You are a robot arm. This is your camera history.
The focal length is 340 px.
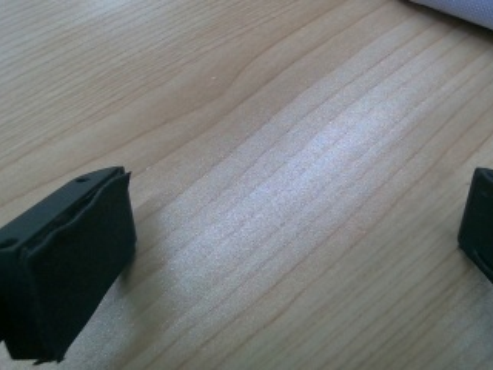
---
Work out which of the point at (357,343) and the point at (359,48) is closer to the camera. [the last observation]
The point at (357,343).
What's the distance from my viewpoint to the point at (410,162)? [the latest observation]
0.103 m.
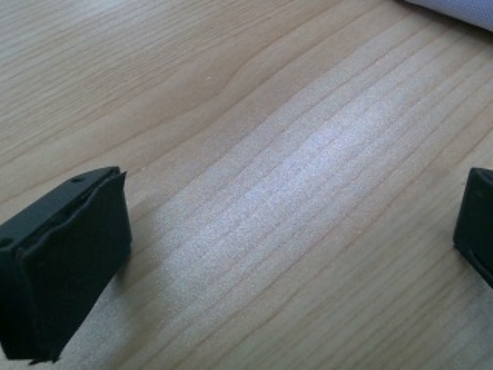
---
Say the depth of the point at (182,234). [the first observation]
0.100 m.
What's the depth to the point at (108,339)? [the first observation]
0.091 m.
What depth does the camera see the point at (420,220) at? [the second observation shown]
0.097 m.
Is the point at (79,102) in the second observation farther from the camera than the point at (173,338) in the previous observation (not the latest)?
Yes.
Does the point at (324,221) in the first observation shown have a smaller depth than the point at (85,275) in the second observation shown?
No.
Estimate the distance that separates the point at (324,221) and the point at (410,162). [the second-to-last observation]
0.035 m.
